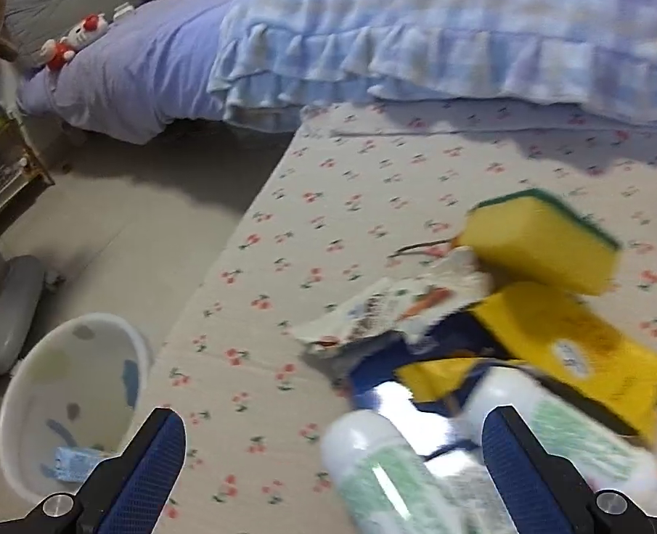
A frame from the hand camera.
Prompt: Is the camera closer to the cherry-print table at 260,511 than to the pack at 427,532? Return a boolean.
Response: false

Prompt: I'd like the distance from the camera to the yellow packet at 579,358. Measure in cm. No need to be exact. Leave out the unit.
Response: 20

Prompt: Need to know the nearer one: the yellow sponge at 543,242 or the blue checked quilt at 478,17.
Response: yellow sponge

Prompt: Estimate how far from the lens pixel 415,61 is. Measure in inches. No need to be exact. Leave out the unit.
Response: 14

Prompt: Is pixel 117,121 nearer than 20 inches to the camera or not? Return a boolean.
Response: false

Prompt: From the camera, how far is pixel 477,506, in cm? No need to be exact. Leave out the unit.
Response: 17

